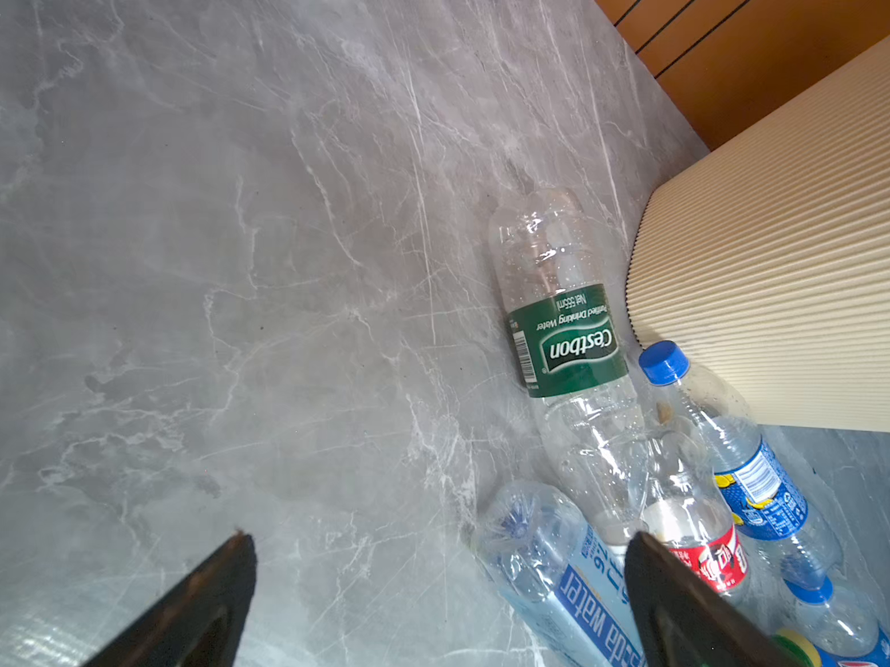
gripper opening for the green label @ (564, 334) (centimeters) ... 5.9
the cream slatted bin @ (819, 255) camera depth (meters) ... 0.232
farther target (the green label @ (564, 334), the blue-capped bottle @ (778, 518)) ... blue-capped bottle
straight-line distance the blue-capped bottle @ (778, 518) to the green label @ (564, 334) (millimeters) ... 241
